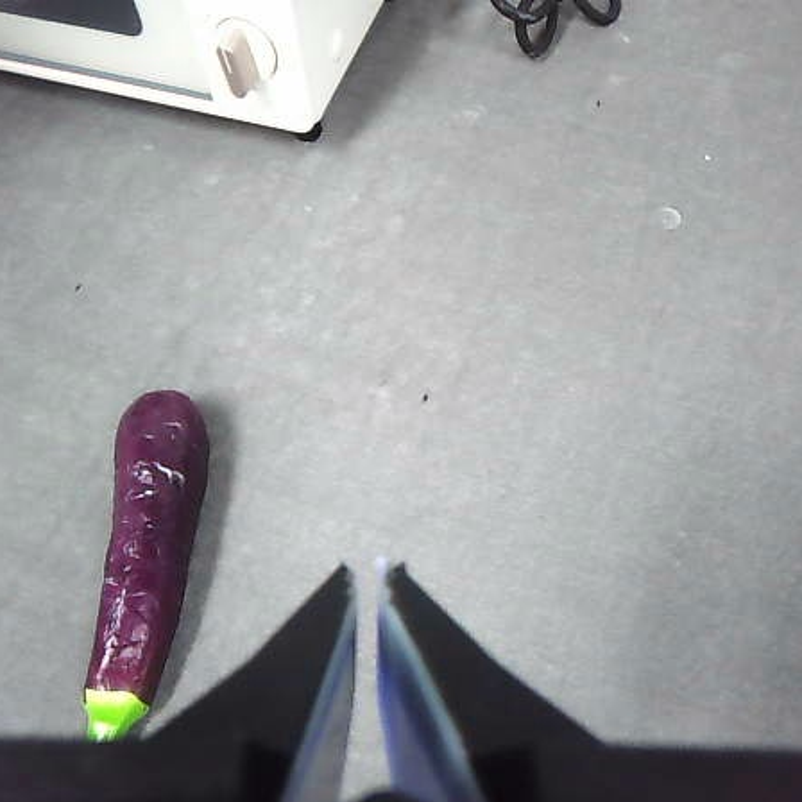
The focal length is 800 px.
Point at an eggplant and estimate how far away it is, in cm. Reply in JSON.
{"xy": [160, 439], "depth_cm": 37.1}
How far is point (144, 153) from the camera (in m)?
0.513
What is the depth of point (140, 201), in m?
0.495
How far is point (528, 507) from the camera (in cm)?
38.6
